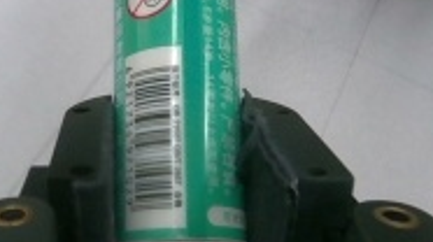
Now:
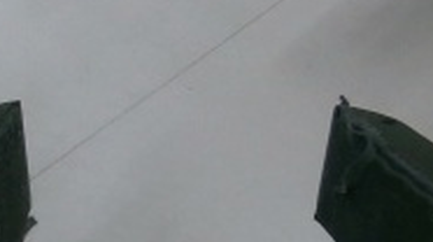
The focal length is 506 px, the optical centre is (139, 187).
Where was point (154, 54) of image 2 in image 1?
out of view
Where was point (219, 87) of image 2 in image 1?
out of view
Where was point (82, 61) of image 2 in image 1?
out of view
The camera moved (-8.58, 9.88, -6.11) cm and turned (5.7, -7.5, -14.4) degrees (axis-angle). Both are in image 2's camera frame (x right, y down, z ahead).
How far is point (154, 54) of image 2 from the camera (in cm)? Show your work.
In image 1: out of view, so can't triangulate
Depth by eye ≈ 21.3 cm
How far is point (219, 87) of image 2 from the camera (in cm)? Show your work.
In image 1: out of view, so can't triangulate
Depth by eye ≈ 20.8 cm
